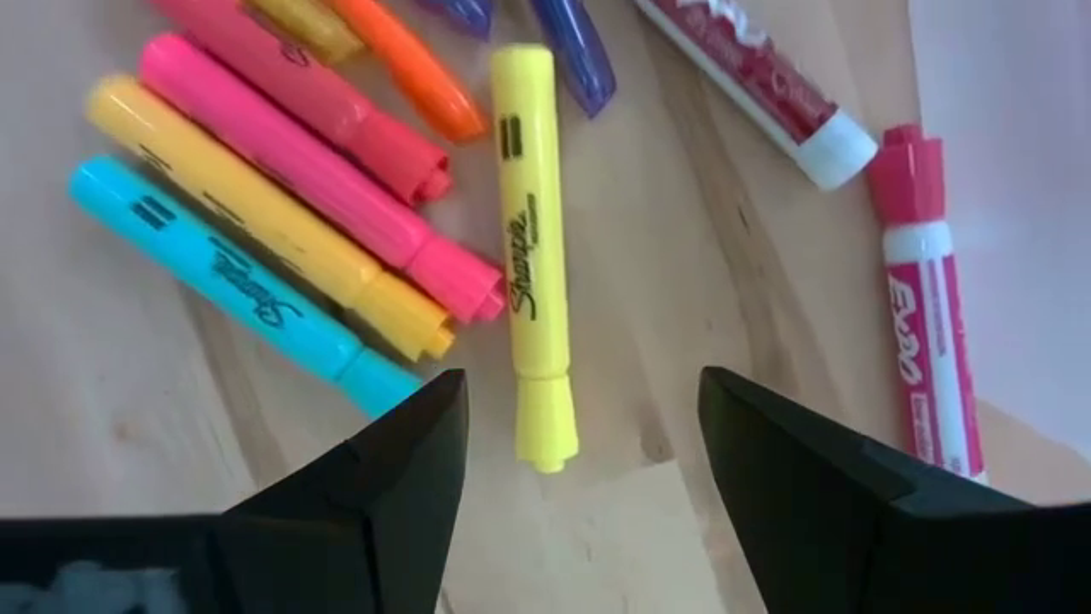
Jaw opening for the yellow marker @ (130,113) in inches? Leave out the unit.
0.6
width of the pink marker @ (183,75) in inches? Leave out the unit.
0.6
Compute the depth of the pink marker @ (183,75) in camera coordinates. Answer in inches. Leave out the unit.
6.0
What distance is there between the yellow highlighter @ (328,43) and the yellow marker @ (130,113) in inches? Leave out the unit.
2.3
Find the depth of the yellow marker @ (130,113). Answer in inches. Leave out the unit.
6.0
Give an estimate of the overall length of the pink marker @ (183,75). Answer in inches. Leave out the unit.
4.8
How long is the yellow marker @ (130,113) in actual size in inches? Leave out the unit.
4.8
